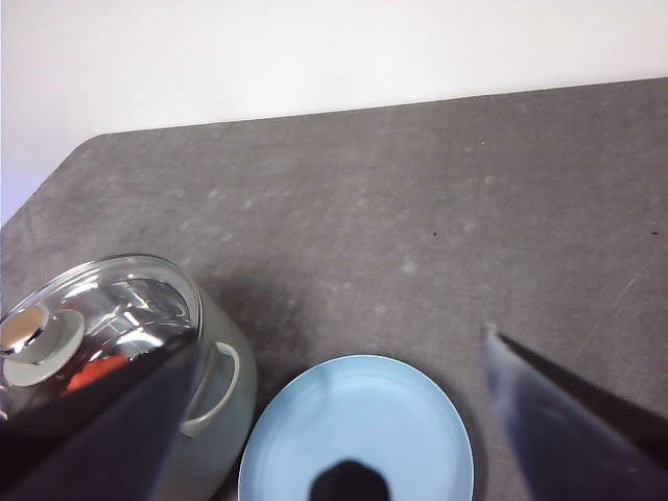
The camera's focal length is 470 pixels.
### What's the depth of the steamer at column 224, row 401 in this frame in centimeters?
34.9

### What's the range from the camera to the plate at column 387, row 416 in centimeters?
43.1

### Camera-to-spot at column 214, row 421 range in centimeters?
35.1

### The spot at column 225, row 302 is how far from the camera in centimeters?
58.6

